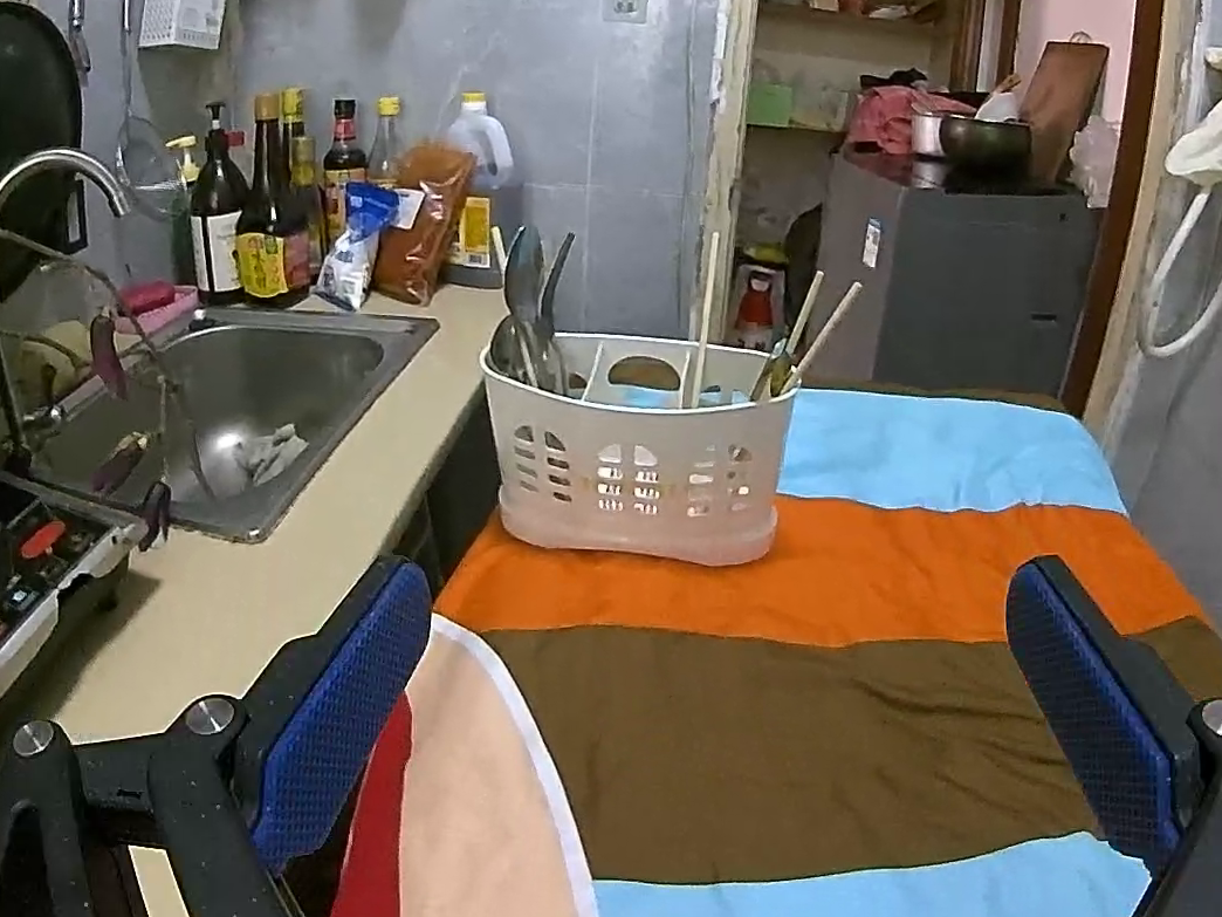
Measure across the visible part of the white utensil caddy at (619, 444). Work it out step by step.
Physical size ≈ 17.8 cm
Edges: (493, 430), (781, 462)
Size in the image = √((781 − 493)² + (462 − 430)²) = 290 px
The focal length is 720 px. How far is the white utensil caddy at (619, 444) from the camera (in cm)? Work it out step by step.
Depth = focal length × physical size / size in the image = 720 × 17.8 / 290 = 44.2 cm
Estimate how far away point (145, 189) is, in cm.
69.3
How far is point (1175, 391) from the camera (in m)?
1.094
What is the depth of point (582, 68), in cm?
90.5
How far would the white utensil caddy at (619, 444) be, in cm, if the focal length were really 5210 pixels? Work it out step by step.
Depth = focal length × physical size / size in the image = 5210 × 17.8 / 290 = 319.8 cm
